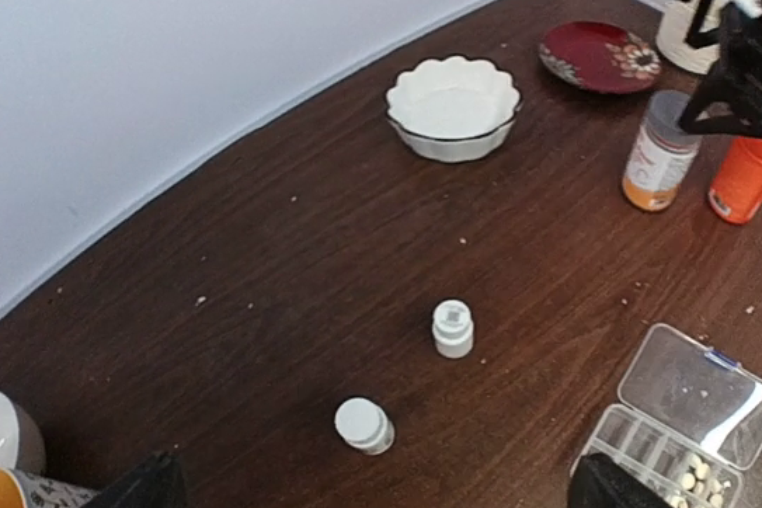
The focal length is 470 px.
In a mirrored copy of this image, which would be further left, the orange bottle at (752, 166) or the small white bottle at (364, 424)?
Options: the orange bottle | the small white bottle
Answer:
the orange bottle
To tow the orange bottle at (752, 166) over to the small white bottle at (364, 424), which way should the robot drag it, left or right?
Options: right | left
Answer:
left
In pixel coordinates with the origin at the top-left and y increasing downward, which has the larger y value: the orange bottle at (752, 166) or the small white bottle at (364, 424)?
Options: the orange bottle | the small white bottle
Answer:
the small white bottle
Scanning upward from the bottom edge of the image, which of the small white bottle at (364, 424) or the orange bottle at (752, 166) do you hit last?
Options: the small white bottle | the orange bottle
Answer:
the orange bottle
